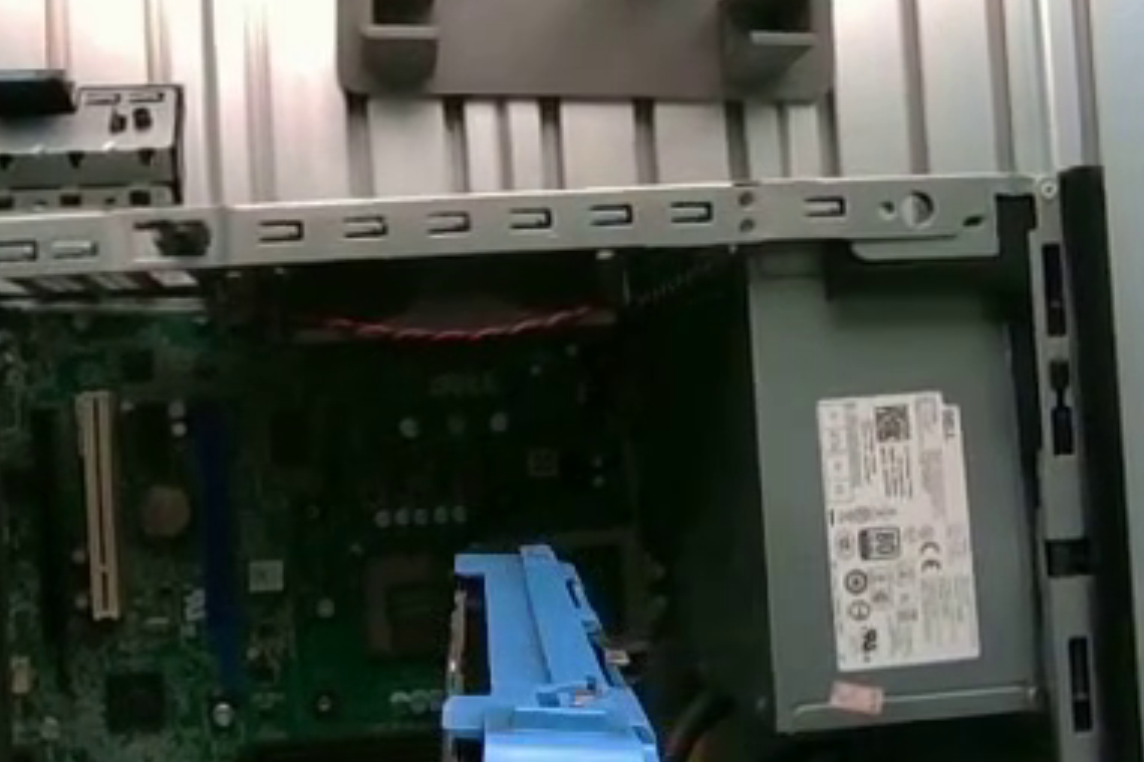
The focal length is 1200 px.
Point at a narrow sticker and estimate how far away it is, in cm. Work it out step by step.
Pixel: (889, 450)
Endpoints: (887, 395), (909, 665)
Size in the image = √((909 − 887)² + (665 − 395)²) = 271 px
Physical size ≈ 7.8 cm
Distance = focal length × physical size ÷ size in the image = 1200 × 7.8 ÷ 271 = 34.5 cm
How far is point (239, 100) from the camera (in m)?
0.488
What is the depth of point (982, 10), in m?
0.519
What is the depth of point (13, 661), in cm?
45.1
